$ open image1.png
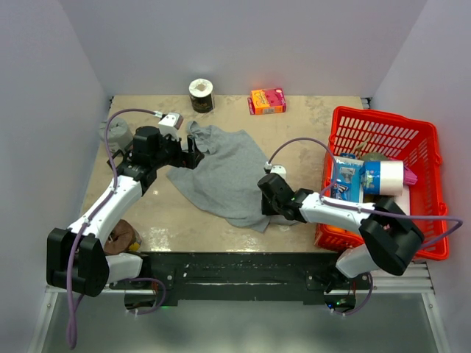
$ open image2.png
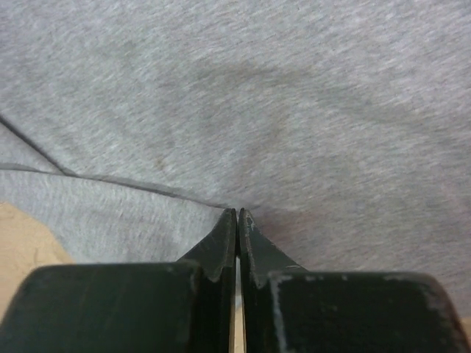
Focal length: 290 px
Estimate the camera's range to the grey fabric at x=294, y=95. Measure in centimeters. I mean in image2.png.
Approximately 14.7 cm.

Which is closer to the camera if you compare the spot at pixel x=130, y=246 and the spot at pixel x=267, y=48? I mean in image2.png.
The spot at pixel x=267, y=48 is closest.

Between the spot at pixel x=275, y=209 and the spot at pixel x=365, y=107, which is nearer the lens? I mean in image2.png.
It looks like the spot at pixel x=365, y=107 is nearer.

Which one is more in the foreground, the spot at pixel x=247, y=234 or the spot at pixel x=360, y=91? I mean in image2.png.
I'd say the spot at pixel x=247, y=234.

